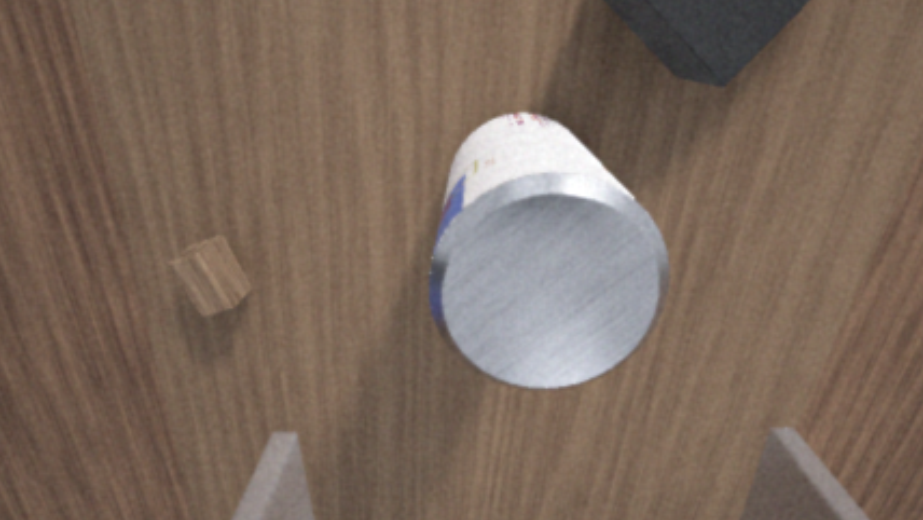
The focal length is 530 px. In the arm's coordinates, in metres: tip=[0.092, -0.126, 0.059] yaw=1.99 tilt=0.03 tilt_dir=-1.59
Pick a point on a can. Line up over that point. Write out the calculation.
Can: at (542, 260)
Spot straight below the gripper: (508, 301)
Offset right in the picture ~ 0.008 m
Offset up in the picture ~ 0.012 m
Picture right, in the arm's axes = (cos(yaw), sin(yaw)) = (cos(1.99), sin(1.99)) = (-0.407, 0.913)
Picture up, in the arm's axes = (-sin(yaw), cos(yaw)) = (-0.913, -0.407)
Move = offset right * picture right + offset up * picture up = 0.008 * (-0.407, 0.913) + 0.012 * (-0.913, -0.407) = (-0.014, 0.002) m
New position = tip + move = (0.092, -0.126) + (-0.014, 0.002) = (0.078, -0.124) m
Length of the move = sqrt((-0.014)**2 + 0.002**2) = 0.014 m
Lined up before the move (within 0.02 m)? 0.014 < 0.02, so yes
